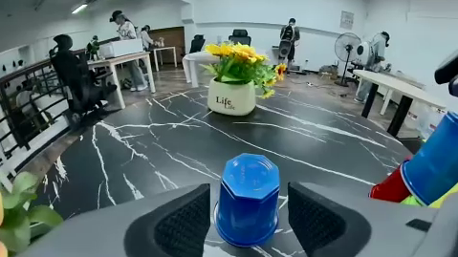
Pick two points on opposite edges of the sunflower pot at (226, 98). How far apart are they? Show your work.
Actual size ≈ 11.7 cm
Edges: (209, 95), (255, 99)
Size in the image = √((255 − 209)² + (99 − 95)²) = 46 px
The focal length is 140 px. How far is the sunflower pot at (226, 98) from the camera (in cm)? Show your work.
Depth = focal length × actual size ÷ size in the image = 140 × 11.7 ÷ 46 = 35.6 cm
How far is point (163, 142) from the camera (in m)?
0.253
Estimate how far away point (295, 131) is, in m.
0.314
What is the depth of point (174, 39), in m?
4.322
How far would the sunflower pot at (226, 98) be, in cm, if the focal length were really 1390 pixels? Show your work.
Depth = focal length × actual size ÷ size in the image = 1390 × 11.7 ÷ 46 = 353.5 cm
